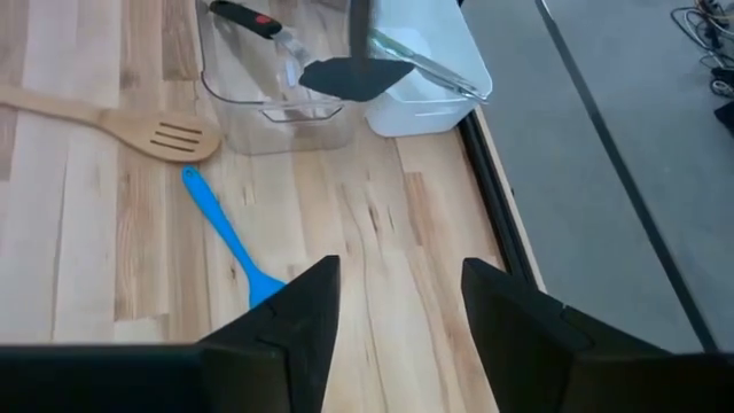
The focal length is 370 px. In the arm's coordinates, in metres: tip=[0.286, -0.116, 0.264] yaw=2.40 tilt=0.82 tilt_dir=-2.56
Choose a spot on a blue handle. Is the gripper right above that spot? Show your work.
Blue handle: pixel (264, 285)
Where the gripper would land: (304, 344)
Gap right in the image: about -0.043 m
Gap up in the image: about 0.054 m
Image right, in the arm's axes = (cos(yaw), sin(yaw)) = (cos(2.40), sin(2.40)) = (-0.737, 0.675)
Image up, in the arm's axes = (-sin(yaw), cos(yaw)) = (-0.675, -0.737)
Move = gap right * image right + gap up * image up = -0.043 * (-0.737, 0.675) + 0.054 * (-0.675, -0.737) = (-0.005, -0.069) m
New position = tip + move = (0.286, -0.116) + (-0.005, -0.069) = (0.281, -0.185) m
Length of the move = sqrt((-0.005)^2 + (-0.069)^2) = 0.069 m
Lined up (within 0.02 m)? 0.069 >= 0.02, so no
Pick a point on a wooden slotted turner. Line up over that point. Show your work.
Wooden slotted turner: pixel (172, 137)
Where the gripper would land: (304, 344)
Gap right in the image: about -0.155 m
Gap up in the image: about 0.205 m
Image right, in the arm's axes = (cos(yaw), sin(yaw)) = (cos(2.40), sin(2.40)) = (-0.737, 0.675)
Image up, in the arm's axes = (-sin(yaw), cos(yaw)) = (-0.675, -0.737)
Move = gap right * image right + gap up * image up = -0.155 * (-0.737, 0.675) + 0.205 * (-0.675, -0.737) = (-0.024, -0.256) m
New position = tip + move = (0.286, -0.116) + (-0.024, -0.256) = (0.262, -0.372) m
Length of the move = sqrt((-0.024)^2 + (-0.256)^2) = 0.257 m
Lined up before the move (within 0.02 m)? 0.257 >= 0.02, so no
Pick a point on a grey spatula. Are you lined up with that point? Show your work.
Grey spatula: pixel (356, 82)
Where the gripper would land: (304, 344)
Gap right in the image: about 0.021 m
Gap up in the image: about 0.228 m
Image right, in the arm's axes = (cos(yaw), sin(yaw)) = (cos(2.40), sin(2.40)) = (-0.737, 0.675)
Image up, in the arm's axes = (-sin(yaw), cos(yaw)) = (-0.675, -0.737)
Move = gap right * image right + gap up * image up = 0.021 * (-0.737, 0.675) + 0.228 * (-0.675, -0.737) = (-0.169, -0.154) m
New position = tip + move = (0.286, -0.116) + (-0.169, -0.154) = (0.117, -0.270) m
Length of the move = sqrt((-0.169)^2 + (-0.154)^2) = 0.229 m
Lined up (within 0.02 m)? 0.229 >= 0.02, so no
